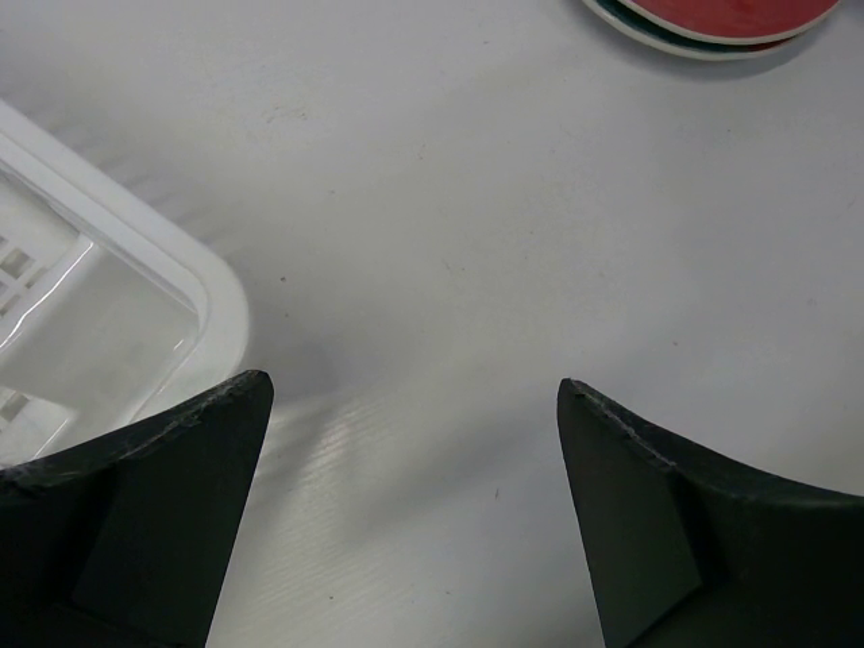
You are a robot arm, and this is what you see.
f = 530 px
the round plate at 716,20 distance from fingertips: 361 mm
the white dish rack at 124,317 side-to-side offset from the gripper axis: Left by 138 mm
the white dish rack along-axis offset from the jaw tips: 76 mm
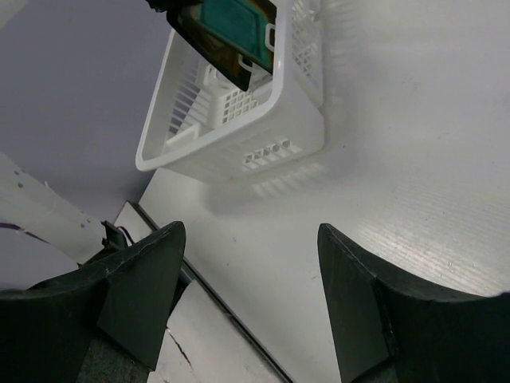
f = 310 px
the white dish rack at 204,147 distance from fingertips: 265 mm
